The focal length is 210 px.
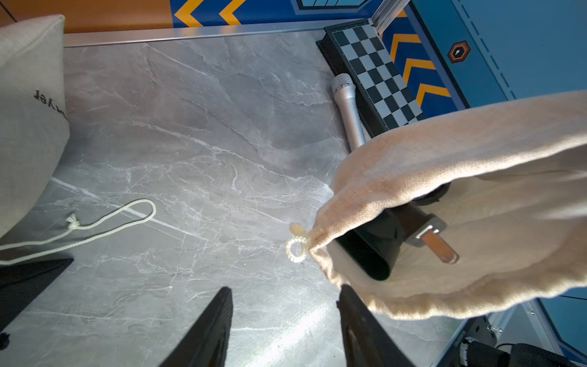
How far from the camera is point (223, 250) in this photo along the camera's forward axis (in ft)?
1.007

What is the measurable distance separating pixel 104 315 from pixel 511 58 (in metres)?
0.844

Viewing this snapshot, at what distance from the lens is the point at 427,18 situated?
21.73 inches

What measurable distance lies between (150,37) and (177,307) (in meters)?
0.405

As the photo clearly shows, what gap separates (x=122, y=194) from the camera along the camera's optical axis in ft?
0.912

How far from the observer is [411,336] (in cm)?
39.1

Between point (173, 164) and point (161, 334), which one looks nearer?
point (161, 334)

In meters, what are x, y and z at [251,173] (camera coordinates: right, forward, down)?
(-0.061, 0.353, -0.011)

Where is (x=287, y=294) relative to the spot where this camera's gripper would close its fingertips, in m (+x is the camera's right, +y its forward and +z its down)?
(0.001, 0.231, 0.120)

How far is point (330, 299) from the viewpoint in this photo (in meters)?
0.351

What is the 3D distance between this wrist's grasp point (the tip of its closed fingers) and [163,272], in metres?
0.251

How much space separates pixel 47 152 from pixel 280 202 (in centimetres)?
28.2

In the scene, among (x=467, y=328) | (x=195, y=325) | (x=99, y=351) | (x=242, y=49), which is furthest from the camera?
(x=467, y=328)

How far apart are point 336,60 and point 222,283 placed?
0.477 meters

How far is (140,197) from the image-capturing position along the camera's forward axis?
0.933ft

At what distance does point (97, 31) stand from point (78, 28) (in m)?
0.022

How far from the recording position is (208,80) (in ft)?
1.202

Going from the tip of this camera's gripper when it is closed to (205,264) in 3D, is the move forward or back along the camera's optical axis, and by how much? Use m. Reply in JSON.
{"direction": "forward", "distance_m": 0.199}

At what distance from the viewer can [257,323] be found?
30.2 centimetres

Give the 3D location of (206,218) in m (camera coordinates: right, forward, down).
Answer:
(-0.121, 0.309, 0.053)

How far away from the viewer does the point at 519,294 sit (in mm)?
115

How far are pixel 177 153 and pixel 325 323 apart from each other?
348 millimetres

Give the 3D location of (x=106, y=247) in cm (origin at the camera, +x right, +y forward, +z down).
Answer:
(-22.7, 25.8, 7.9)

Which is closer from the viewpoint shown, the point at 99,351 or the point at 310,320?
the point at 99,351

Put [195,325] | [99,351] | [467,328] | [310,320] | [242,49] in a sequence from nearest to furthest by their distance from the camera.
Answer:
1. [195,325]
2. [99,351]
3. [310,320]
4. [242,49]
5. [467,328]

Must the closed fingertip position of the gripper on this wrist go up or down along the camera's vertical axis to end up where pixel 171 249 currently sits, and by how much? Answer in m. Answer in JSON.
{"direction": "down", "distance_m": 0.039}

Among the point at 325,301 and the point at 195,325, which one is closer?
the point at 195,325
